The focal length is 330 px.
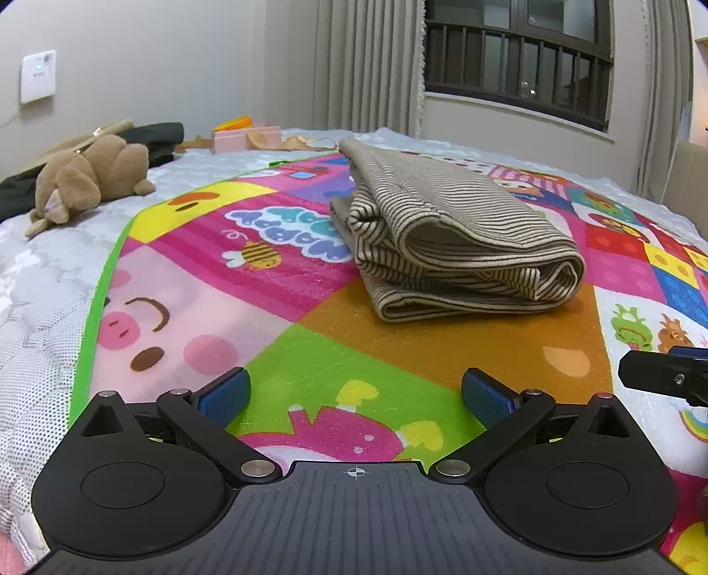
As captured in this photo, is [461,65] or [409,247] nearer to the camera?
[409,247]

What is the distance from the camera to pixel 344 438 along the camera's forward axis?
0.128 meters

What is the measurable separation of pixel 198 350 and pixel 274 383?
0.051m

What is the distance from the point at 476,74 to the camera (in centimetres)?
171.5

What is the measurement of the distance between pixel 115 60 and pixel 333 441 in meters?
1.327

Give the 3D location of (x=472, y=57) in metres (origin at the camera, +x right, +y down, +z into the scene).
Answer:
(0.771, -1.535, 1.670)

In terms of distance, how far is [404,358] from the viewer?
6.72 inches

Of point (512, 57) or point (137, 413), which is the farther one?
point (512, 57)

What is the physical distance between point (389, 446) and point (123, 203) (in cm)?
51.7

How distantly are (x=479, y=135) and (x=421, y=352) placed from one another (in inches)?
83.02

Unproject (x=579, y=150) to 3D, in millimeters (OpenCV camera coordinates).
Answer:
(1432, -902, 1605)

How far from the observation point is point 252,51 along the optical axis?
127.2 cm

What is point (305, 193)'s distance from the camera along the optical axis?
0.418 m

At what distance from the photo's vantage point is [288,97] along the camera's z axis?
1.670m

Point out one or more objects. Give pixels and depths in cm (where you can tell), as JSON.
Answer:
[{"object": "pink box", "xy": [241, 139], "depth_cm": 81.8}, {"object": "barred window", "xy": [518, 75]}, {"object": "folded beige striped garment", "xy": [456, 239], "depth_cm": 17.4}, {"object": "colourful play mat", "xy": [266, 283], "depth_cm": 22.9}, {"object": "brown plush toy", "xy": [89, 177], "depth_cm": 36.9}]

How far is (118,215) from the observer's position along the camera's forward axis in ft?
1.193

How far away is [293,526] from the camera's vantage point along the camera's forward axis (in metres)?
0.045

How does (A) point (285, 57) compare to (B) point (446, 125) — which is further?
(B) point (446, 125)
